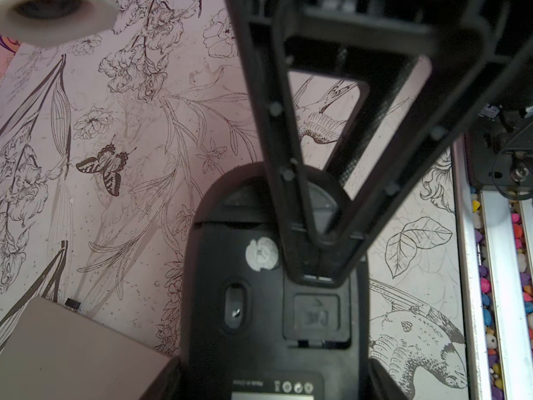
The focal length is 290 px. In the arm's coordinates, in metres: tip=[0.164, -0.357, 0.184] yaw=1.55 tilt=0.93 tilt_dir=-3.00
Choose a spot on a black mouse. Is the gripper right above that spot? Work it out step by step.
Black mouse: pixel (273, 337)
Going straight down, the gripper lands at: (275, 374)
Gap right in the image ≈ 0.003 m
Gap up in the image ≈ 0.009 m
Image right, in the arm's axes = (cos(yaw), sin(yaw)) = (cos(1.55), sin(1.55)) = (0.021, 1.000)
Image up, in the arm's axes = (-sin(yaw), cos(yaw)) = (-1.000, 0.021)
Move = gap right × image right + gap up × image up = 0.003 × (0.021, 1.000) + 0.009 × (-1.000, 0.021) = (-0.009, 0.003) m
New position = tip + move = (0.164, -0.357) + (-0.009, 0.003) = (0.155, -0.354) m
Length of the move = √((-0.009)² + 0.003²) = 0.009 m
Lined up (within 0.02 m)? 0.009 < 0.02, so yes
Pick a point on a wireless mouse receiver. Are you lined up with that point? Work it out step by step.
Wireless mouse receiver: pixel (71, 304)
Going straight down, the gripper lands at: (275, 374)
Gap right in the image ≈ -0.258 m
Gap up in the image ≈ 0.054 m
Image right, in the arm's axes = (cos(yaw), sin(yaw)) = (cos(1.55), sin(1.55)) = (0.021, 1.000)
Image up, in the arm's axes = (-sin(yaw), cos(yaw)) = (-1.000, 0.021)
Move = gap right × image right + gap up × image up = -0.258 × (0.021, 1.000) + 0.054 × (-1.000, 0.021) = (-0.059, -0.257) m
New position = tip + move = (0.164, -0.357) + (-0.059, -0.257) = (0.105, -0.614) m
Length of the move = √((-0.059)² + (-0.257)²) = 0.264 m
Lined up (within 0.02 m)? 0.264 ≥ 0.02, so no
